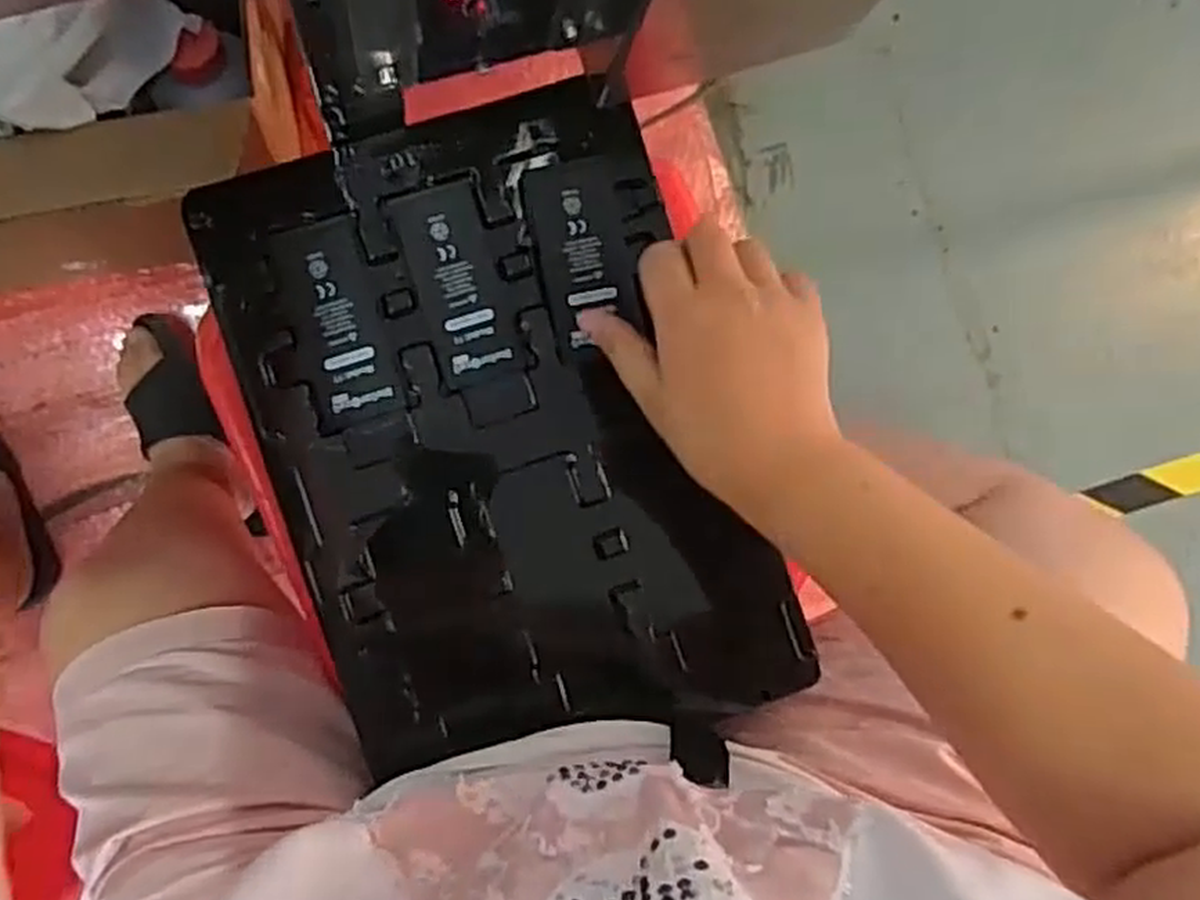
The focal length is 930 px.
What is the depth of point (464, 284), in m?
0.462
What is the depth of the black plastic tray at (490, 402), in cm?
46.3
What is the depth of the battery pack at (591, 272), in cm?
46.3
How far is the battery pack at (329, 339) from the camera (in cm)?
45.6
